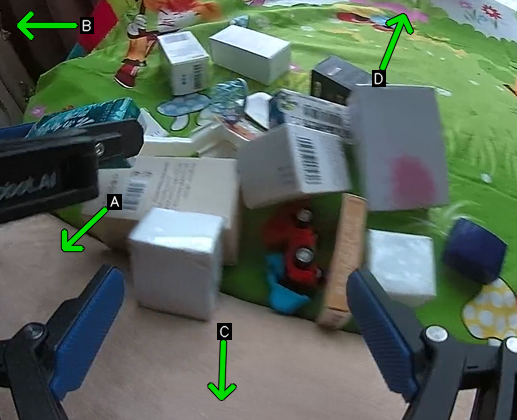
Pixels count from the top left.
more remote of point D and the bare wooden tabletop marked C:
Point D.
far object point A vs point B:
Point B.
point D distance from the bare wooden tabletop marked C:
56 centimeters.
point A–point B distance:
60 centimeters.
